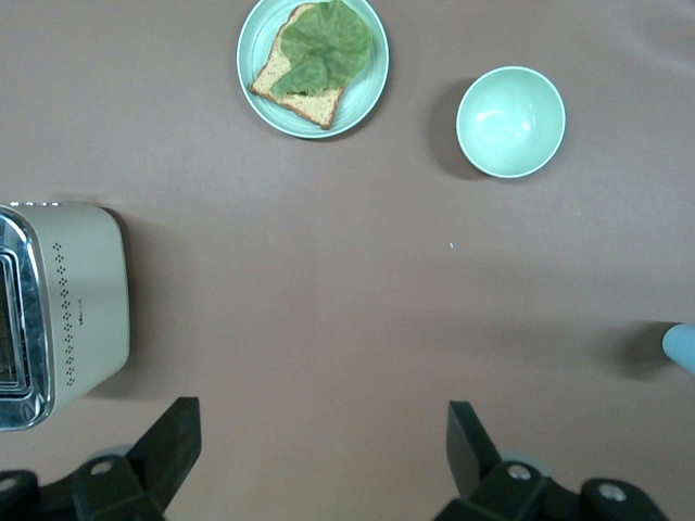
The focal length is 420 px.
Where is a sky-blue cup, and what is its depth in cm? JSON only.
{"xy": [510, 118], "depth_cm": 56.3}
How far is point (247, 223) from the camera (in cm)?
60.2
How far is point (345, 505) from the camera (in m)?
0.656
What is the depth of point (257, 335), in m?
0.624
